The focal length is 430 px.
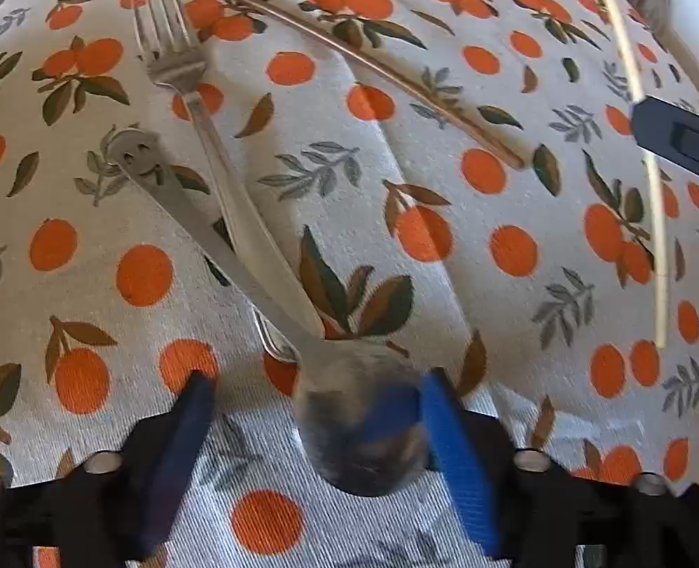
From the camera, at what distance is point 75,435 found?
110 millimetres

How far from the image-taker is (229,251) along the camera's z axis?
0.449 feet

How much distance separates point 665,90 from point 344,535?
0.326 metres

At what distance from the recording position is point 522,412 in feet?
0.447

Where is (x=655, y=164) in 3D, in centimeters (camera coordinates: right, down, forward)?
(11.1, -4.1, 12.2)

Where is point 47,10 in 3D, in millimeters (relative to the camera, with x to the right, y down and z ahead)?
(-169, -156, 162)

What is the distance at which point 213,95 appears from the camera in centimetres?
15.6

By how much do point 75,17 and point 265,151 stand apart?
5.80 inches

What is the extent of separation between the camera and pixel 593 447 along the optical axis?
0.447 ft

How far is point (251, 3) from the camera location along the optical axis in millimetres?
172

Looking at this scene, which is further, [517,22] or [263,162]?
[517,22]

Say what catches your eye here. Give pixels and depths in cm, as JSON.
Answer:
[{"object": "tablecloth", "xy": [390, 185], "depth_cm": 15.4}]

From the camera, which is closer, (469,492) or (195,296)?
(469,492)

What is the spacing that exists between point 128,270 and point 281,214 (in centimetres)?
5.6

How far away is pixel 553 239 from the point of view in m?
0.160

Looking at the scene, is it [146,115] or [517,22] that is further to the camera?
[517,22]

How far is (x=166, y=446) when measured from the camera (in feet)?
0.260

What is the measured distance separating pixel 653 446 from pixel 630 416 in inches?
0.84
